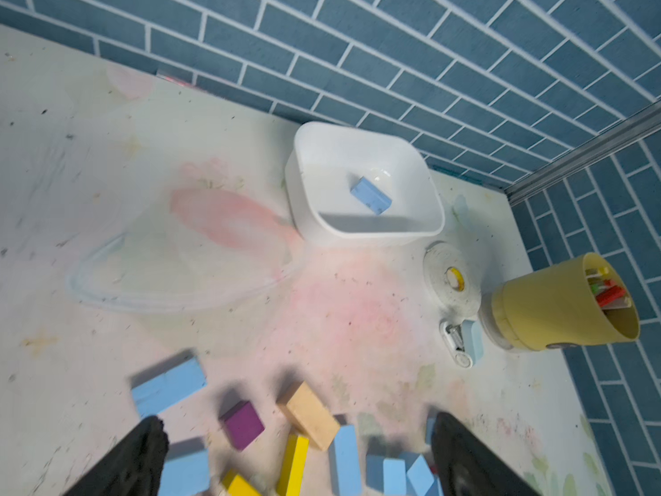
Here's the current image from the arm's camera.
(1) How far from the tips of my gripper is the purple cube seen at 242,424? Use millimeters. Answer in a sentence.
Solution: Right now, the purple cube seen at 242,424 is 212 millimeters from the gripper tips.
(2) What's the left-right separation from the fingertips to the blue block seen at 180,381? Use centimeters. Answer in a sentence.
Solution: In the left-right direction, the blue block seen at 180,381 is displaced from the claw by 10.8 centimeters to the left.
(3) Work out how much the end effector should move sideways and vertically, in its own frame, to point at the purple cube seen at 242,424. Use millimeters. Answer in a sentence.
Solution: In the gripper's frame, pointing the fingers straight at the purple cube seen at 242,424 calls for a shift of 50 millimeters to the left and 171 millimeters down.
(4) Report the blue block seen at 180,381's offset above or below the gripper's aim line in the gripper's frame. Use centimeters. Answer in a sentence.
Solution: The up/down offset of the blue block seen at 180,381 from the tool axis, in gripper coordinates, is 14.1 centimeters down.
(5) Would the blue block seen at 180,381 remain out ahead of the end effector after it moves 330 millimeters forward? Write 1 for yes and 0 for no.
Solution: 0
